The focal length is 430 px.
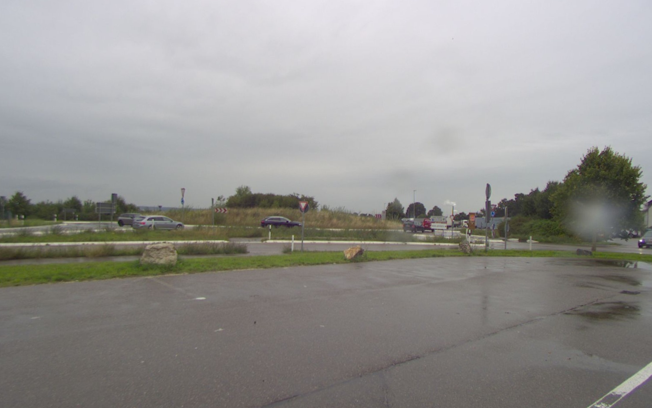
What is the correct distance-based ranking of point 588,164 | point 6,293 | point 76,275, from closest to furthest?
1. point 6,293
2. point 76,275
3. point 588,164

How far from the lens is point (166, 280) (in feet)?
28.3

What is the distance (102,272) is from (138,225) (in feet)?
85.3

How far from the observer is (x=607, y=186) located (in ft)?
73.0

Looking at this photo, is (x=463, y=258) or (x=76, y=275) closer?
(x=76, y=275)

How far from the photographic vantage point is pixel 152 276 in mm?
9059

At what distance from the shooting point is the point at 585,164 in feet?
79.4

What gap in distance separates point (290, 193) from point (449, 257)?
5862 cm

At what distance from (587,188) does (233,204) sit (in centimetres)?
5360

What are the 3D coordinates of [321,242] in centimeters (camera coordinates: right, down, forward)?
(-42, 293, 3399)

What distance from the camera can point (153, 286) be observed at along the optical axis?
7.83 meters

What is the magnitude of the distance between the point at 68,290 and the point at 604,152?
25496 mm

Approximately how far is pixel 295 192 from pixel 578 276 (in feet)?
204

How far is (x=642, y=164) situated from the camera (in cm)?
2187

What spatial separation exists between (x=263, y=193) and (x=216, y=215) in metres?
20.8

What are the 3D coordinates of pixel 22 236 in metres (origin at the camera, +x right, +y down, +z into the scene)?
(-19.15, 1.98, 26.69)

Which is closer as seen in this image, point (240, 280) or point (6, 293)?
point (6, 293)

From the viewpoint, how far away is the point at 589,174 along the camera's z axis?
24.1m

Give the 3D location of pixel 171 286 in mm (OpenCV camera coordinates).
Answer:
(-2877, 1484, 7900)

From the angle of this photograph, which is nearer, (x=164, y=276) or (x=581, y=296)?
(x=581, y=296)

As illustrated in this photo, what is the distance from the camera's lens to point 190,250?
2343 centimetres

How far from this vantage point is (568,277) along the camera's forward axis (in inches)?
436

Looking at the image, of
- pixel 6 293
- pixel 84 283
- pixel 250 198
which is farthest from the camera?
pixel 250 198
